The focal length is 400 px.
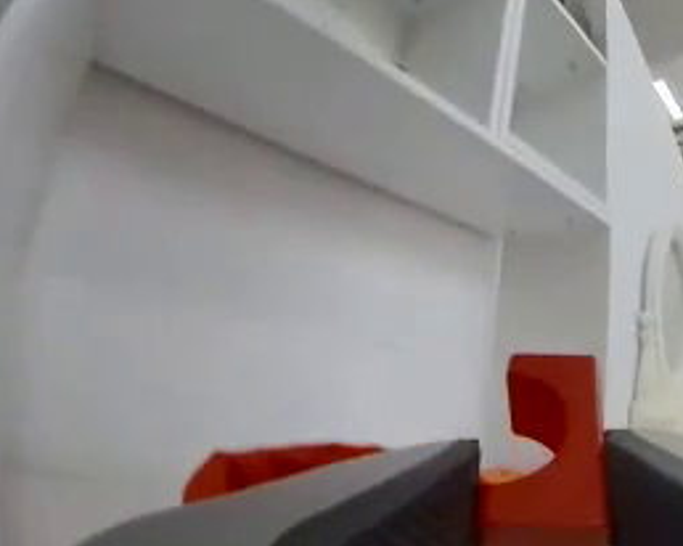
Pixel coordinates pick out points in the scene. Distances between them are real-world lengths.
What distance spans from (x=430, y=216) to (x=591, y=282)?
11.00 inches

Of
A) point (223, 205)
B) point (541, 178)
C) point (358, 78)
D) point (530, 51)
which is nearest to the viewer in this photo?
point (358, 78)

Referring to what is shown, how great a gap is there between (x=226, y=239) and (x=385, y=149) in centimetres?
21.0

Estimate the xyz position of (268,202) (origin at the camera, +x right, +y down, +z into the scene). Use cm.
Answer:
(-9.1, -8.5, 51.6)

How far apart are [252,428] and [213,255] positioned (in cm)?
20.2

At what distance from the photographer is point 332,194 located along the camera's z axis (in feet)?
1.820

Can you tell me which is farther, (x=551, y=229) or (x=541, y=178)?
(x=551, y=229)

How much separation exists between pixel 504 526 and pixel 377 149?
0.424 metres

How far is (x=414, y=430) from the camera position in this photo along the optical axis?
589 mm

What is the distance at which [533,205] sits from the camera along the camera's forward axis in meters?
0.493

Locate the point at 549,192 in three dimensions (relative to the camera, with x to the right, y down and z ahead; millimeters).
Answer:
(252, -103, 444)

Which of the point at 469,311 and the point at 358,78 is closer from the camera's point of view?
the point at 358,78

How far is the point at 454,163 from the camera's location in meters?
0.442

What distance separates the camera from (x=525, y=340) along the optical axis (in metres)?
0.606

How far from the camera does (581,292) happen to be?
53.4 cm

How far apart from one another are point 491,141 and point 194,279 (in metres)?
0.356

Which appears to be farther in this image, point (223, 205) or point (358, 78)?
point (223, 205)

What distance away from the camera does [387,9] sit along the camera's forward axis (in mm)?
591

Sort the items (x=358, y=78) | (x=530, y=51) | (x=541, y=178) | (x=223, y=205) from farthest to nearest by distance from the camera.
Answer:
(x=530, y=51) → (x=223, y=205) → (x=541, y=178) → (x=358, y=78)

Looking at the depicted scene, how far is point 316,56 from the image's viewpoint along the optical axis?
0.323 metres

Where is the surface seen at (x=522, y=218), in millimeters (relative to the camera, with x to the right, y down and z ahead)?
(263, -82, 547)

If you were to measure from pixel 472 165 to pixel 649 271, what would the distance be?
106.1 centimetres

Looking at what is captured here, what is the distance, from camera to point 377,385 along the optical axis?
0.571m
